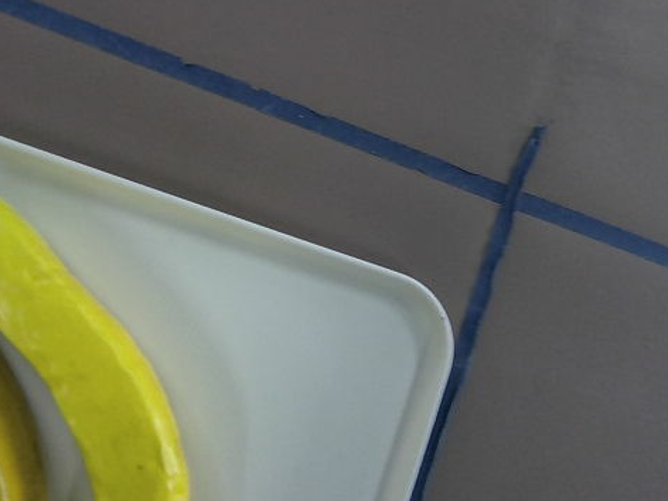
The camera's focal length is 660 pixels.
The camera sees the spot at pixel (113,285) at a depth of 11.2 inches.
The camera sees the spot at pixel (167,382) at a depth of 11.2 inches.
The camera sees the spot at pixel (599,363) at a depth of 12.7 inches.
The camera sees the spot at pixel (285,84) at a depth of 11.8 inches.
The camera sees the spot at pixel (249,123) at a depth of 11.7 inches.
The camera sees the spot at pixel (633,154) at a depth of 13.0 inches.
